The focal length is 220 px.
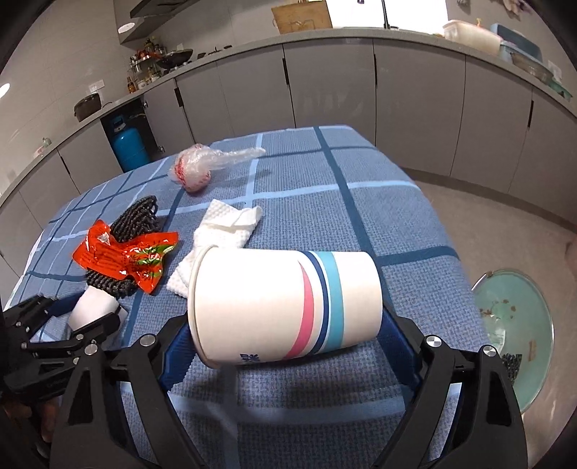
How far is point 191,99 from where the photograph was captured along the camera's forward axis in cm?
115.6

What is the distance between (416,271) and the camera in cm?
14.7

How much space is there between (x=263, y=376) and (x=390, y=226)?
0.156m

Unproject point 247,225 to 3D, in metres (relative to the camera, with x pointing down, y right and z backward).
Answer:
(-0.010, -0.036, -0.191)

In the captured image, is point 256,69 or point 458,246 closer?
point 458,246

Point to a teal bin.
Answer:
(511, 317)

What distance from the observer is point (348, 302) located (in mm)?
95

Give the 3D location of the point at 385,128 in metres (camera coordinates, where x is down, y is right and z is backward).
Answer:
(-0.520, 0.459, -0.899)

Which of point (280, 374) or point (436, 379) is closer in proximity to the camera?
point (436, 379)

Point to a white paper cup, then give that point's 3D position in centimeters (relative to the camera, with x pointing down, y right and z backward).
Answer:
[284,306], at (2.9, -0.2, -9.0)

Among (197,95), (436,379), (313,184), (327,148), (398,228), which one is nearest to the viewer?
(436,379)

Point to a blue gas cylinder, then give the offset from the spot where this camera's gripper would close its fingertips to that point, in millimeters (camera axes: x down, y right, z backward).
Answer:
[128,144], offset (-788, -1301, -1207)

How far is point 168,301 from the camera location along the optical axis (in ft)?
0.534

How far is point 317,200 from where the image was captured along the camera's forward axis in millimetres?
223

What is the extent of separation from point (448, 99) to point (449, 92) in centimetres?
3.6

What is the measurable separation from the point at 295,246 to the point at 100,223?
26.2cm

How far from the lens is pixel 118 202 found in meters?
0.314

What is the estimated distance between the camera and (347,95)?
856 millimetres

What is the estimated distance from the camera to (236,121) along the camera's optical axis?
118.7 cm

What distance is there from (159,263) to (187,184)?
0.114m
